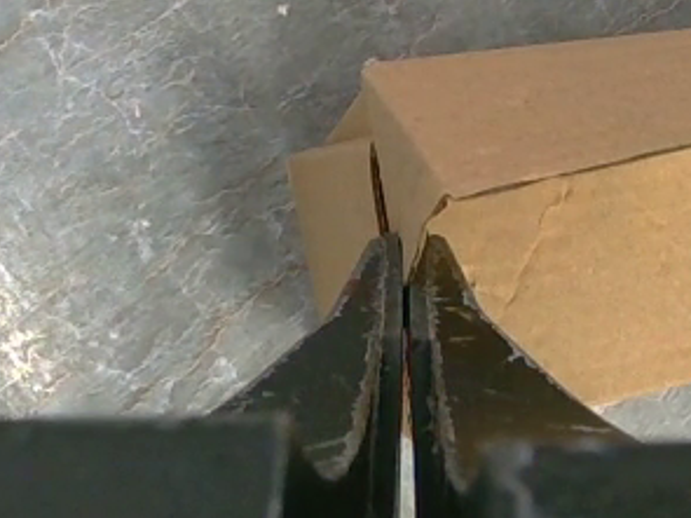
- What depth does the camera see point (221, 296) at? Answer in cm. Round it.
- 24 centimeters
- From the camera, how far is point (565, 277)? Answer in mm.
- 149 millimeters
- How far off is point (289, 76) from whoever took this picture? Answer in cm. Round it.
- 23 centimeters
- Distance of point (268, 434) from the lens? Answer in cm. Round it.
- 4 centimeters
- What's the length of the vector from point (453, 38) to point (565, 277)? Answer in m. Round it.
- 0.11 meters
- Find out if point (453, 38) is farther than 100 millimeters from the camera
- Yes
